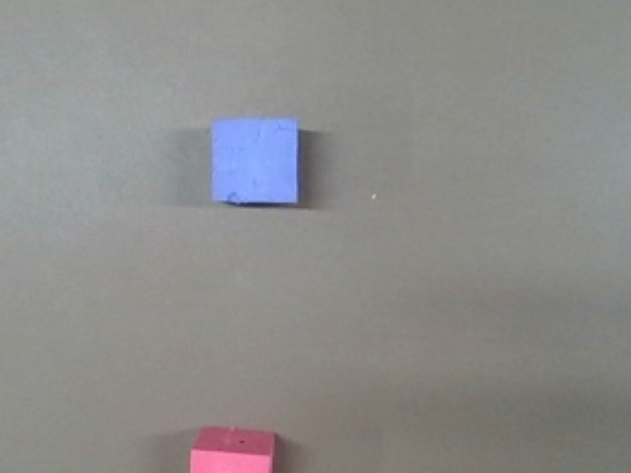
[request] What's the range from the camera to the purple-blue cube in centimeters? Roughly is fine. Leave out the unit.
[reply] 56
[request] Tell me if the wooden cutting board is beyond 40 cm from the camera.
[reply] Not found.
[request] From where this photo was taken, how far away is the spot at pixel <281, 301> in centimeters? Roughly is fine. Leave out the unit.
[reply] 62
